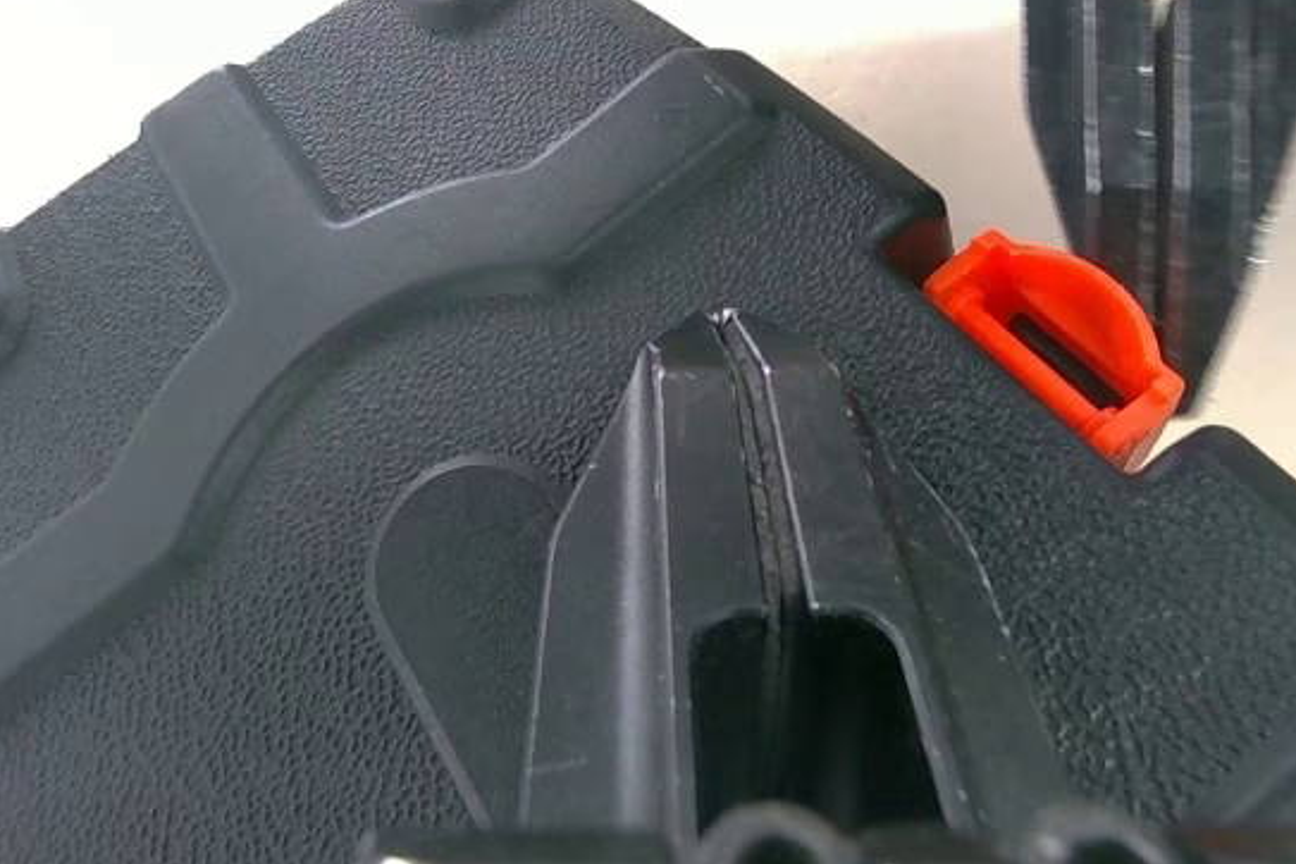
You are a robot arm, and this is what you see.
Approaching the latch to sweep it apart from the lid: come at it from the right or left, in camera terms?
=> Left
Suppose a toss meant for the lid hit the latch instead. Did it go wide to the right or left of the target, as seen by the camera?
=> Right
